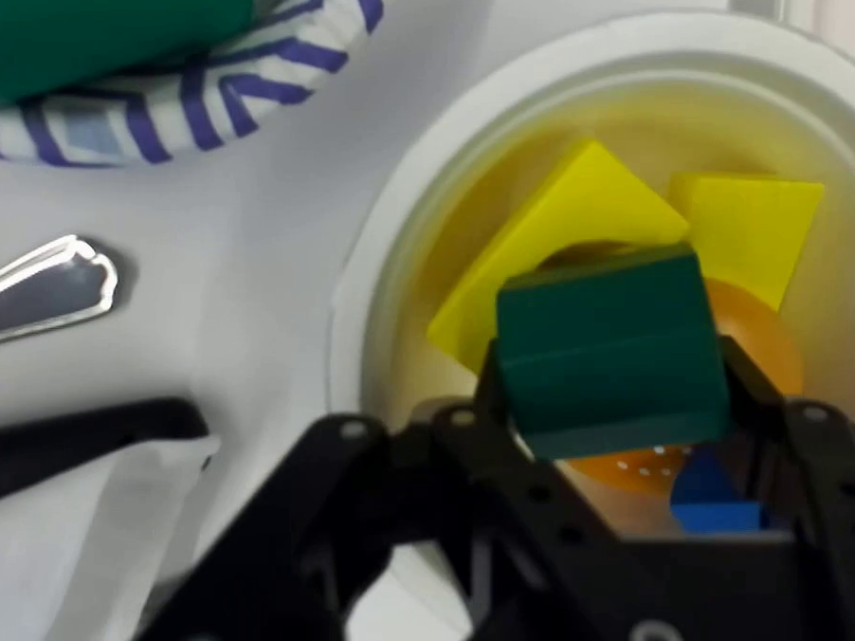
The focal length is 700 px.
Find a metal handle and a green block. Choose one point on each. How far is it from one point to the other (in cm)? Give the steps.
Metal handle: pixel (37, 296), depth ~ 18.4 cm
Green block: pixel (610, 352), depth ~ 13.9 cm
Difference across the image ~ 14.3 cm
Depth difference = 18.4 - 13.9 = 4.5 cm
Distance = sqrt(difference across the image**2 + depth difference**2) = sqrt(14.3**2 + 4.5**2) = 15.0 cm
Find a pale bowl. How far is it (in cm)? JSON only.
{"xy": [672, 36], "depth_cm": 14.0}
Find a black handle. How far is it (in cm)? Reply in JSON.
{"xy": [56, 444], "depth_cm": 18.5}
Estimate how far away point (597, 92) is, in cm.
15.2
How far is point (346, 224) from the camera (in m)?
0.199
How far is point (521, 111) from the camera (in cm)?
14.8
